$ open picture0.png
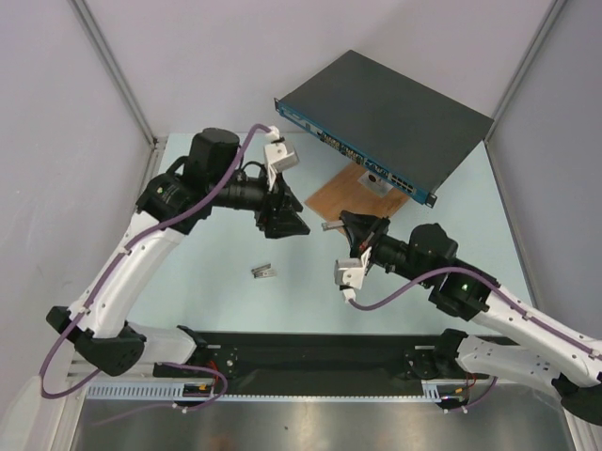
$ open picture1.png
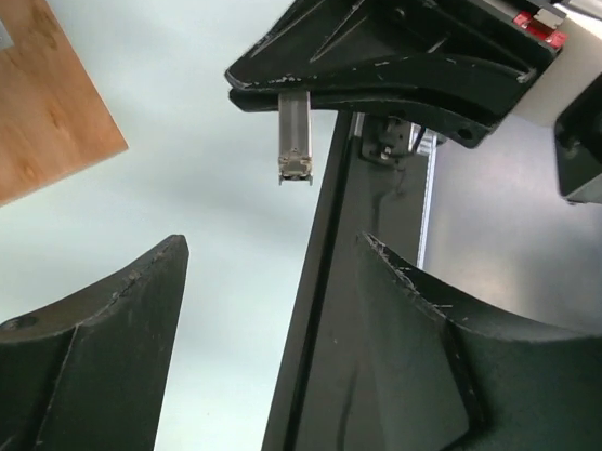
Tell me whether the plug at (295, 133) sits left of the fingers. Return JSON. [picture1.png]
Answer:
{"result": false}
